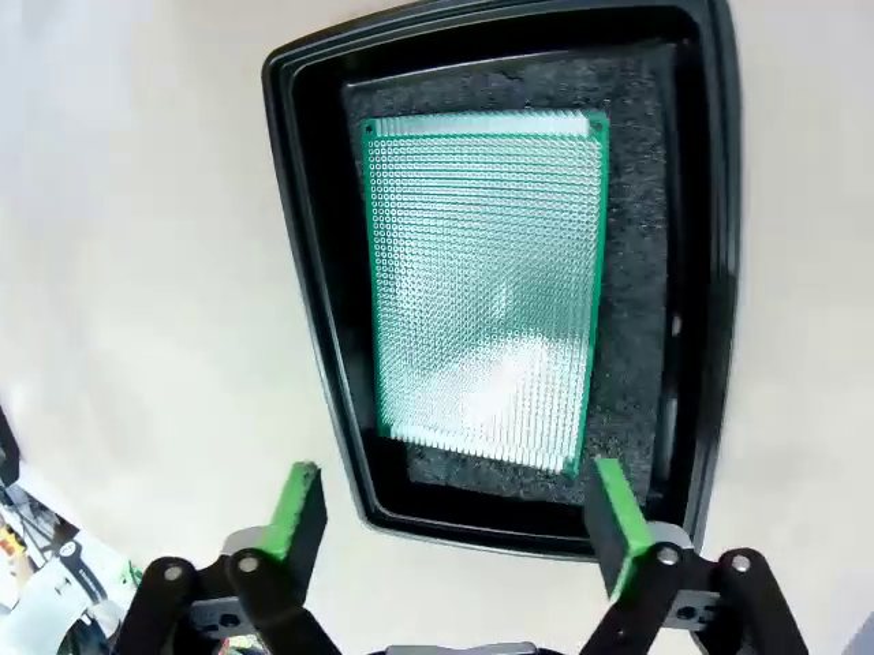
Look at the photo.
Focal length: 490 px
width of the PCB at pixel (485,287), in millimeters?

79

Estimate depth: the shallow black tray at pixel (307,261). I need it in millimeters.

162

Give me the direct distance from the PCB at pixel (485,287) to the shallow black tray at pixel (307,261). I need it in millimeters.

61

